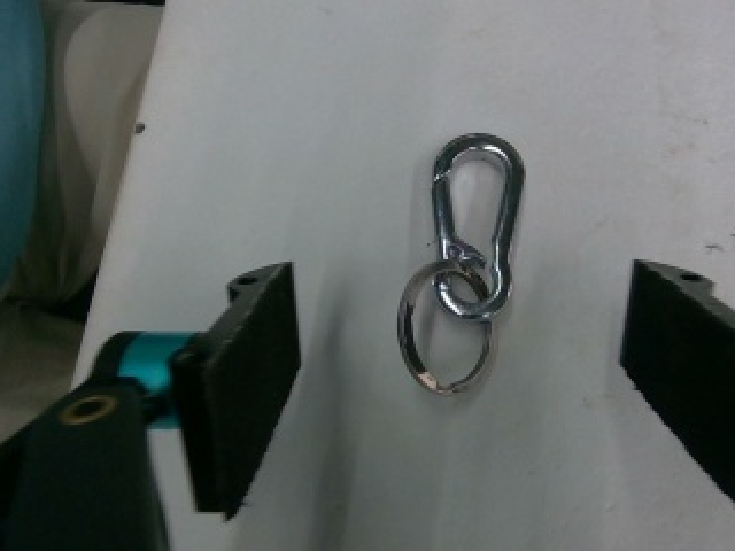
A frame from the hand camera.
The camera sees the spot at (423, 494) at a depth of 11 cm.
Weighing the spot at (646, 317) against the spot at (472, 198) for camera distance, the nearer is the spot at (646, 317).
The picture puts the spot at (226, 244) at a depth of 13 cm.
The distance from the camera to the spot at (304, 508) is 11 cm.
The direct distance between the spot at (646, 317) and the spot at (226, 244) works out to 10 cm.
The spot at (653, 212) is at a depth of 12 cm.
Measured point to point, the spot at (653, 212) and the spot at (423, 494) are 9 cm apart.
